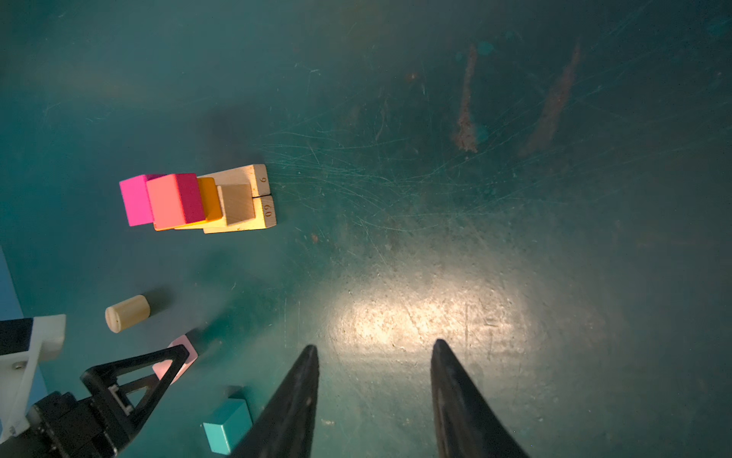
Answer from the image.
Q: Quick one: left or right to back the gripper off from the magenta cube at 133,188?
Options: left | right
A: right
Q: In comparison to the tan cylinder, how is the magenta cube at 133,188 placed relative to the camera: farther or closer?
Options: farther | closer
A: closer
Q: Image-space vertical direction needed to move the tan cylinder onto the magenta cube at 133,188: up or down?
Options: down | up
A: up
